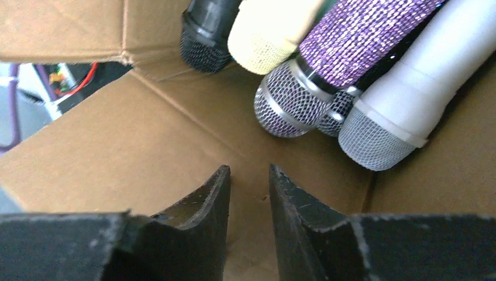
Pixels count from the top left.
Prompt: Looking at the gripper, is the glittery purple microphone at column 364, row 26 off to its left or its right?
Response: right

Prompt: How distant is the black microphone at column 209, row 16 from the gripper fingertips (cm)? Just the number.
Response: 11.0

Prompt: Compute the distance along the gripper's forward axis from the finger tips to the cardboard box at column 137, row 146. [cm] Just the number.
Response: 1.5

